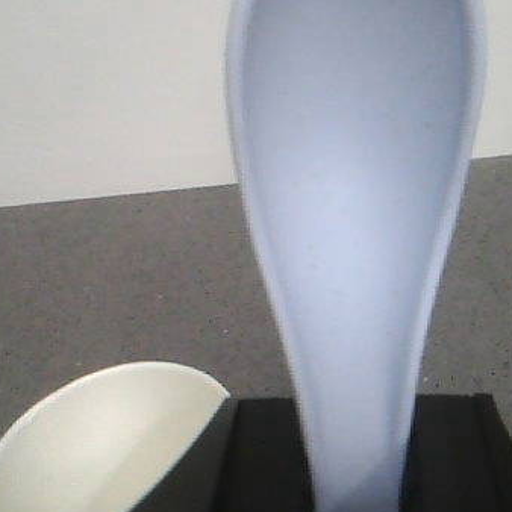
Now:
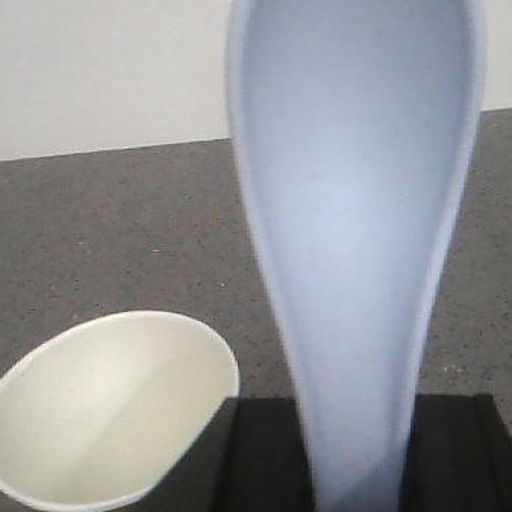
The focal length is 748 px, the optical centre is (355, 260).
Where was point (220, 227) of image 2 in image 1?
[223, 273]
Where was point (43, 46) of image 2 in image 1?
[52, 94]
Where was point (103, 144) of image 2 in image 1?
[109, 189]
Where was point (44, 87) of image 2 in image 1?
[52, 134]
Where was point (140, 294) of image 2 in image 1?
[142, 341]
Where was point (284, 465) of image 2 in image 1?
on the gripper
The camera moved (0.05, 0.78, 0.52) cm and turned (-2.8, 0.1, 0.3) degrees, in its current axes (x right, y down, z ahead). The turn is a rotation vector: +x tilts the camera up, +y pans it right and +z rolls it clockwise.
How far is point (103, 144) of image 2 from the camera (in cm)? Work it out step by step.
Match in image 1: (109, 189)
Lens distortion: small
Corrected for the turn = (109, 189) rotated by (2.8, -0.1, -0.3) degrees = (106, 153)
Disparity in y = 153 − 144 = 9 px, too small to triangulate
Depth by eye ≈ 66.4 cm
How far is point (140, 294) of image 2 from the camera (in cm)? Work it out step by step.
Match in image 1: (142, 341)
Lens distortion: small
Corrected for the turn = (142, 341) rotated by (2.8, -0.1, -0.3) degrees = (142, 305)
Disparity in y = 305 − 294 = 11 px
Pixels from centre = 305 − 260 = 45 px
Depth = (focal length × move down − pixels from centre × move ahead) ÷ disparity = (748 × 0.78 − 45 × 0.52) ÷ 11 = (583.44 − 23.4) ÷ 11 = 560.04 ÷ 11 = 50.9 cm
